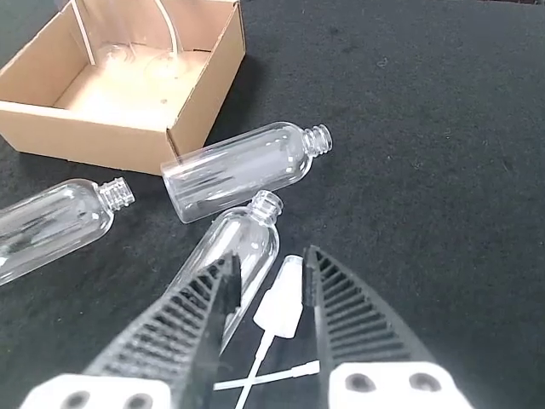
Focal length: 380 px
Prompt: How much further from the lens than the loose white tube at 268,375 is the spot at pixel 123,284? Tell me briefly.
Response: The gap is 3.1 cm.

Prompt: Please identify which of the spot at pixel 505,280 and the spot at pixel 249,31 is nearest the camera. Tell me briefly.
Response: The closer one is the spot at pixel 505,280.

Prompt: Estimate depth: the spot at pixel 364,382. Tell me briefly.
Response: Its depth is about 7.6 cm.

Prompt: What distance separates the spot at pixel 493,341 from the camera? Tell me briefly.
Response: Roughly 20.2 cm from the viewpoint.

